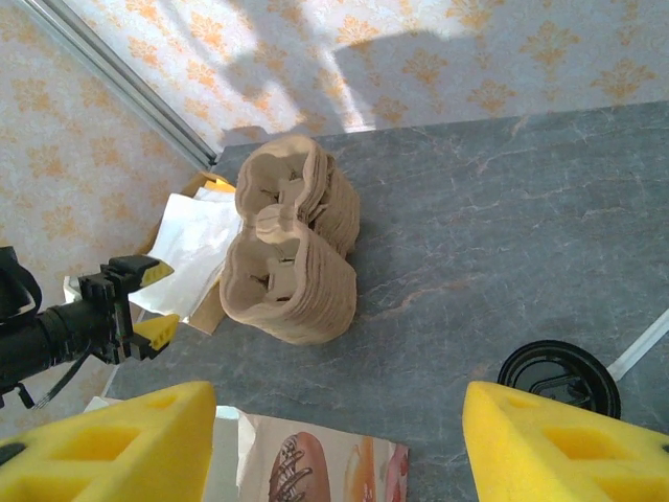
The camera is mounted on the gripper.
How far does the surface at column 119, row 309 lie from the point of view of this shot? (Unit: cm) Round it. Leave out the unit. 43
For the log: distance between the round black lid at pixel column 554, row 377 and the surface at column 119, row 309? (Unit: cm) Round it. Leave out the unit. 43
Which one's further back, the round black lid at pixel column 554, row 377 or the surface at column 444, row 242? surface at column 444, row 242
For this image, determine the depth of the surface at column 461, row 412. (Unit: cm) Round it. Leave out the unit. 40
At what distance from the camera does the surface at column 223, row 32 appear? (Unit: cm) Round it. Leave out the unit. 57
